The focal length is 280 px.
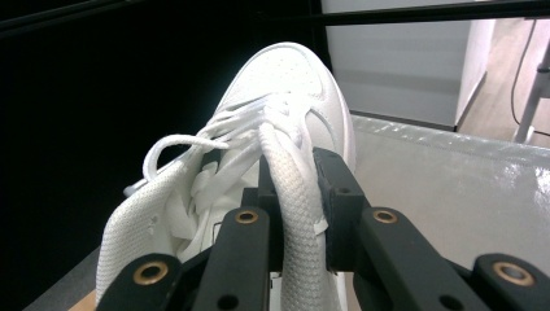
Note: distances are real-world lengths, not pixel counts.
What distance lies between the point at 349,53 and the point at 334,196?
5.820 feet

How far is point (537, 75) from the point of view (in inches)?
47.82

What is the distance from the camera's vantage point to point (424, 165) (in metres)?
0.290

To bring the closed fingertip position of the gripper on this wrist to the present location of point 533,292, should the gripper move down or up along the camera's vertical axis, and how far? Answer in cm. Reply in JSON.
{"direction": "down", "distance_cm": 1.8}

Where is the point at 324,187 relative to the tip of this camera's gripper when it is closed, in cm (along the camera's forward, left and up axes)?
(-2.7, -0.6, -0.3)

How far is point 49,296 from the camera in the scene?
106.9 cm

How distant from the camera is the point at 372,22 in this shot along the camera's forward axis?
3.202 ft

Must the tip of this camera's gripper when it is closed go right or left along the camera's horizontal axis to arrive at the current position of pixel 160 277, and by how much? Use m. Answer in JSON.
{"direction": "left", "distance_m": 0.032}

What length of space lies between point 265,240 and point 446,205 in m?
0.240

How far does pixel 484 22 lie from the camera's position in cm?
148.6

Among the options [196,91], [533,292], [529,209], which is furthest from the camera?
[196,91]

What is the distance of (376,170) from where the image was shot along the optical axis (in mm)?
303

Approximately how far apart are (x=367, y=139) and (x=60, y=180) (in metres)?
1.017

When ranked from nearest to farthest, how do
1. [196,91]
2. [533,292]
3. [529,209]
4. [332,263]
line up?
[533,292]
[332,263]
[529,209]
[196,91]

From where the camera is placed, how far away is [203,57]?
48.39 inches

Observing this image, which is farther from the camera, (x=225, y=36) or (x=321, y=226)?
(x=225, y=36)

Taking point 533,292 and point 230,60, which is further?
point 230,60

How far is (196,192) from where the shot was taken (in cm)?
13.3

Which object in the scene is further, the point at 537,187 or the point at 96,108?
the point at 96,108

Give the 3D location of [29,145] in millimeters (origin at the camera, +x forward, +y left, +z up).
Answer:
(842, 738, 28)

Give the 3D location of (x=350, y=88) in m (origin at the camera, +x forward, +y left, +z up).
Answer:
(1.806, -0.490, 0.425)

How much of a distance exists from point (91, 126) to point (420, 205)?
1.042 m

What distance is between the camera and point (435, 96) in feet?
4.974

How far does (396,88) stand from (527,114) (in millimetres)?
605

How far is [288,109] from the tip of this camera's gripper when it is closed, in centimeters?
3.6

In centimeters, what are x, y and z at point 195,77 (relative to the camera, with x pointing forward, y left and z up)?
(122.0, 34.3, 33.8)

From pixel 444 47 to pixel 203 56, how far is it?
1.143m
